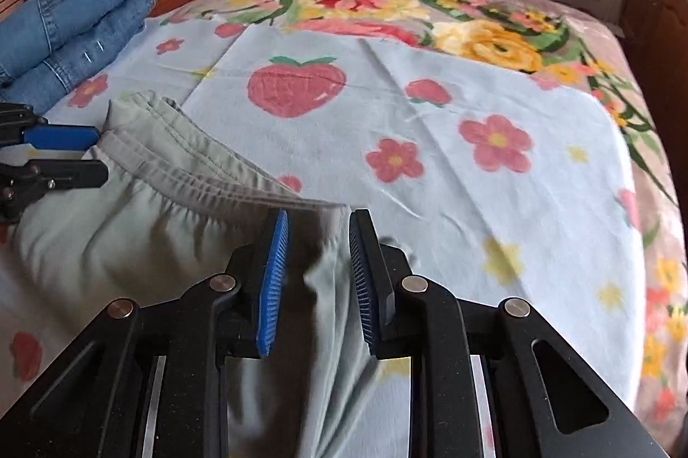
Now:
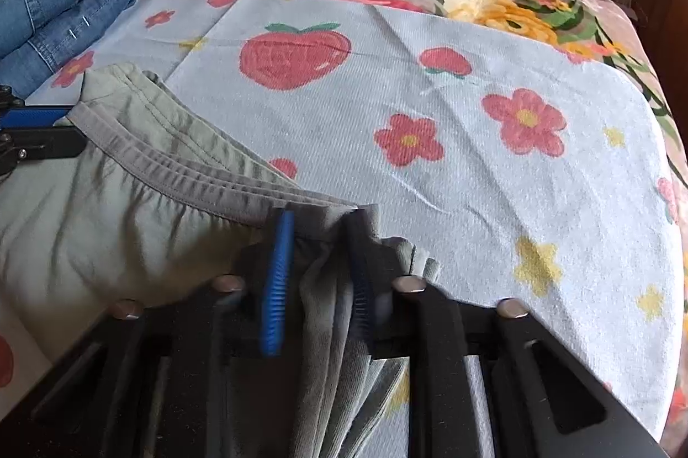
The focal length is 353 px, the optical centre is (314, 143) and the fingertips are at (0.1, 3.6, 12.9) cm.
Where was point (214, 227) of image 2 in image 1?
[229, 234]
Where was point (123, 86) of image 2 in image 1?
[145, 112]
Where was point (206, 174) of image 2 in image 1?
[224, 188]
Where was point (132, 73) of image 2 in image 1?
[153, 100]
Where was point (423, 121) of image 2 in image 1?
[407, 144]
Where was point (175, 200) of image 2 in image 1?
[199, 213]
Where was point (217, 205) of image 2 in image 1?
[232, 215]
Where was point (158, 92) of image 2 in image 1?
[176, 116]
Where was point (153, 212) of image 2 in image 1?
[181, 224]
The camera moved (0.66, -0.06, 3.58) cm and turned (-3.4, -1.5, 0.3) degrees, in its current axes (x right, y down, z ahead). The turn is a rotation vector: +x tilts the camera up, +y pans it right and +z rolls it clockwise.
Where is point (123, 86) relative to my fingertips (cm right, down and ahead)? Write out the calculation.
Match in image 1: (145, 112)
Lens distortion: too large to triangulate
Estimated depth ≈ 20.7 cm
Right of the camera ≈ -12.6 cm
Down from the camera ≈ -3.8 cm
Offset = (right, down, depth) - fingertips = (-12.6, -3.8, 20.7) - (0.1, 3.6, 12.9) = (-12.7, -7.4, 7.8) cm
Between the fingers? no
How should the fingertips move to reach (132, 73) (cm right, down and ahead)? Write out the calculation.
Match in image 1: (153, 100)
Lens distortion: too large to triangulate
Estimated depth ≈ 21.9 cm
Right of the camera ≈ -12.6 cm
Down from the camera ≈ -4.9 cm
Offset = (right, down, depth) - fingertips = (-12.6, -4.9, 21.9) - (0.1, 3.6, 12.9) = (-12.7, -8.5, 9.0) cm
Between the fingers? no
